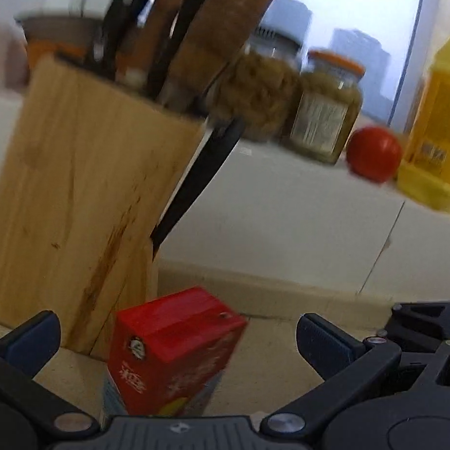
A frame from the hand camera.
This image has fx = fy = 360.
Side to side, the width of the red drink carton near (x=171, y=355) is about 7.9 cm.
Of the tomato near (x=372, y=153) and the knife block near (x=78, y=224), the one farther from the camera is the tomato.
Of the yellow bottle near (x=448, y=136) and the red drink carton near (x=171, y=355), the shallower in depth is the red drink carton.
